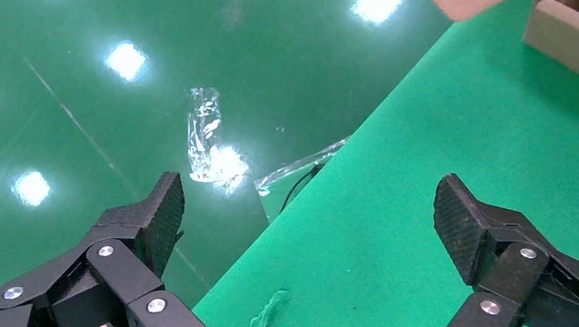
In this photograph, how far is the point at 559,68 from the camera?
247 millimetres

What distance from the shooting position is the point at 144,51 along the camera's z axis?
1.331 feet

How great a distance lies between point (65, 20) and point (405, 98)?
1.357ft

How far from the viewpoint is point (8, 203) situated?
463 mm

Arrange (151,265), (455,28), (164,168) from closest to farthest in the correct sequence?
(151,265) < (455,28) < (164,168)

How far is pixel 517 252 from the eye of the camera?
0.102m

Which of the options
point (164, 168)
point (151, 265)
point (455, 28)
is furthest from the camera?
point (164, 168)

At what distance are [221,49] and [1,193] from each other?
33.7 cm

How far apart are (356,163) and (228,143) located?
119mm

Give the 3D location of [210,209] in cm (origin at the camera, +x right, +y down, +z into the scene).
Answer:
(-6.9, 4.0, 34.6)

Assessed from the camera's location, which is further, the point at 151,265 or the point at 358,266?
the point at 358,266

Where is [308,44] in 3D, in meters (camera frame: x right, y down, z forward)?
(0.016, -0.098, 0.329)

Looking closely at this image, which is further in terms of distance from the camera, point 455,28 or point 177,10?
point 177,10

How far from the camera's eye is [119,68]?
41.6 centimetres

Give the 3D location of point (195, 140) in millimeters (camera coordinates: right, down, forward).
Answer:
(-86, -21, 363)

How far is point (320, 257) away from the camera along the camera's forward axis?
293 mm

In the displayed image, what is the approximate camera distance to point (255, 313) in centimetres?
30.8

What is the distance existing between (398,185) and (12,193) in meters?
0.446

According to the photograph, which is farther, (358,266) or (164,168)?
(164,168)

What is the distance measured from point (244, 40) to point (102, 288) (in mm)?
294

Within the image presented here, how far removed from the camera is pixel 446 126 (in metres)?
0.269

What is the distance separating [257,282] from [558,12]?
0.855ft

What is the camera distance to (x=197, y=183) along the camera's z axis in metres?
0.356
